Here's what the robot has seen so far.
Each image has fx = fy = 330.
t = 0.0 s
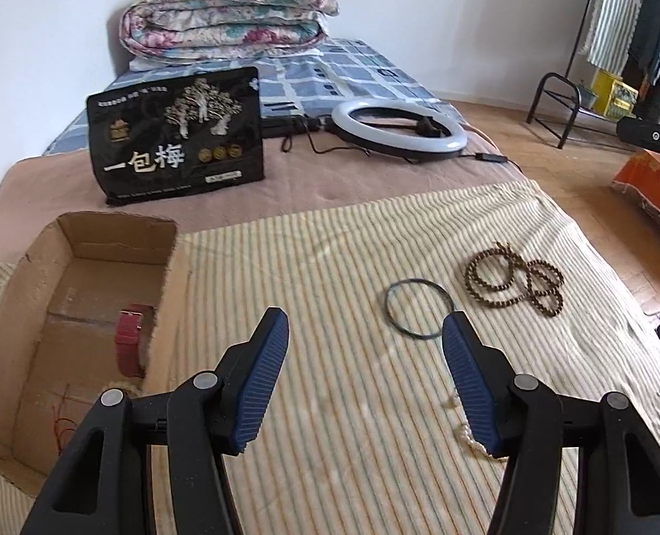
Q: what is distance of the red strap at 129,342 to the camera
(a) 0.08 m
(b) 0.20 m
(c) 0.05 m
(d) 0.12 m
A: b
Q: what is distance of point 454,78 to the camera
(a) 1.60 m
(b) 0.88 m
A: a
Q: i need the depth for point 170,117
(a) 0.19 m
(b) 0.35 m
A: b
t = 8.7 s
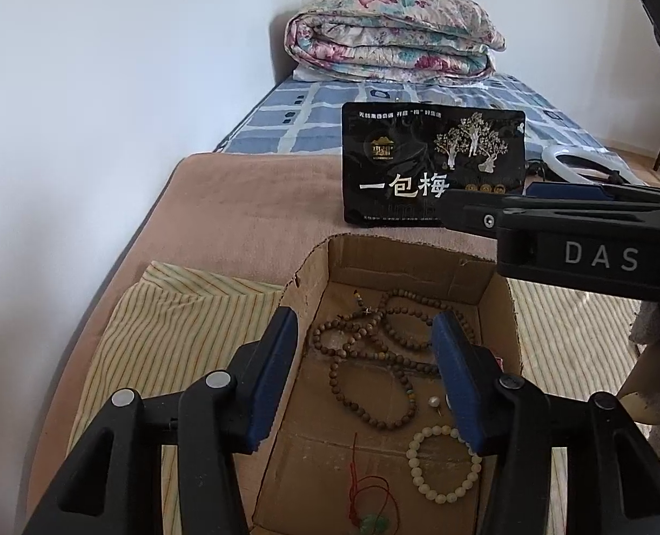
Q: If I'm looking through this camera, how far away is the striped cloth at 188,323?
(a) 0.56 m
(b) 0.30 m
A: b
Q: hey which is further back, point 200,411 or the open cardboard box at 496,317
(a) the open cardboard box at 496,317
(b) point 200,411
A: a
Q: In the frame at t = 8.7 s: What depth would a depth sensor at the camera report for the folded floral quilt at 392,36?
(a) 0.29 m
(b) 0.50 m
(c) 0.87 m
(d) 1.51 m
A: c
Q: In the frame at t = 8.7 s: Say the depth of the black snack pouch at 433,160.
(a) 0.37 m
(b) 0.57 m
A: a
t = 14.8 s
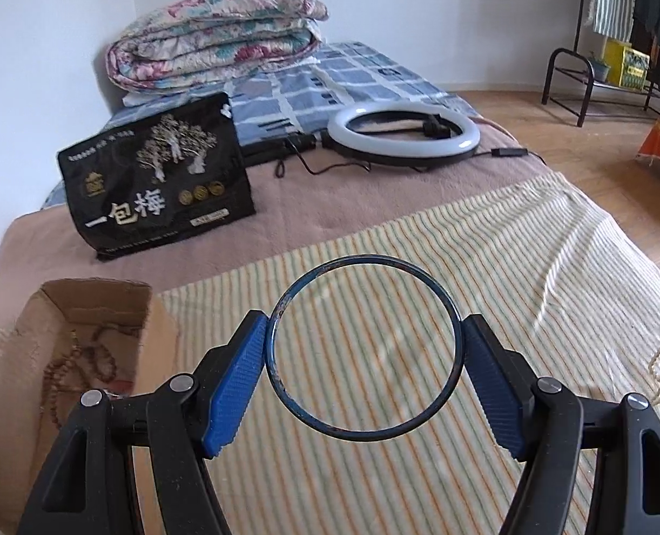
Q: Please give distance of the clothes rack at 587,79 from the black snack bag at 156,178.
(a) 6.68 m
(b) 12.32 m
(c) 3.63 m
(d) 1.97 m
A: d
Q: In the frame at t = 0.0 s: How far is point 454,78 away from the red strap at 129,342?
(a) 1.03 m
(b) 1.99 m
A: b
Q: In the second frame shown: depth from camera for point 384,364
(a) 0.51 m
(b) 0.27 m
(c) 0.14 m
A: b
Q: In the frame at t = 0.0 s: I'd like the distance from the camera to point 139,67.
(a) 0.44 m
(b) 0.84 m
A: b
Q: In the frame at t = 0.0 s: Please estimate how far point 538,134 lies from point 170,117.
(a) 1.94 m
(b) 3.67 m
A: a
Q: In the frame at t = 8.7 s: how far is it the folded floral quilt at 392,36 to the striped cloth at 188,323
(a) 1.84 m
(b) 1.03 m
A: b
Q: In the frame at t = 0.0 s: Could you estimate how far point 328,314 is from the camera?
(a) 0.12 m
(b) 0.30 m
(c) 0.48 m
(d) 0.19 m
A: b
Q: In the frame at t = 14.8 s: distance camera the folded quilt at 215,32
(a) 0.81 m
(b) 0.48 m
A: a
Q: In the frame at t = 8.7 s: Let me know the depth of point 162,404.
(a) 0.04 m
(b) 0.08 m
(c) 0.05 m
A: b
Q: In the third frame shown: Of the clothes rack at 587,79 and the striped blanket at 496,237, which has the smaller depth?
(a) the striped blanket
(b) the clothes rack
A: a
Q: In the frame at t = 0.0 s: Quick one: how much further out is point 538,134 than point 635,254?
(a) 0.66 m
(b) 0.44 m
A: a
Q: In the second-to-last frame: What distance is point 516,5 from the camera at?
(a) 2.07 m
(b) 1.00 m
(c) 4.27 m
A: b
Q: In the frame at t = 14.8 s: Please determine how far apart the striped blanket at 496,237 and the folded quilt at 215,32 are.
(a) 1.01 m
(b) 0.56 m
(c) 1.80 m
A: a
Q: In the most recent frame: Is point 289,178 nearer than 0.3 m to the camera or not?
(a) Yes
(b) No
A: b
